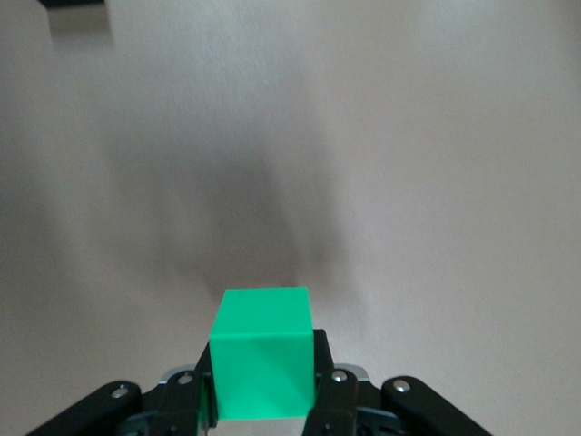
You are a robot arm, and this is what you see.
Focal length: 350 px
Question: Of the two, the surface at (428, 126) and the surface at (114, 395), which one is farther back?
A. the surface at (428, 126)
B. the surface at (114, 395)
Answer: A.

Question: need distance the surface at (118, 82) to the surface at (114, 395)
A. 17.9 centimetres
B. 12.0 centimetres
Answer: A.

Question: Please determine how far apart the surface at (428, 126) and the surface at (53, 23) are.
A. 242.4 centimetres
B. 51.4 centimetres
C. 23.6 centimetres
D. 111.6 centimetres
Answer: C.

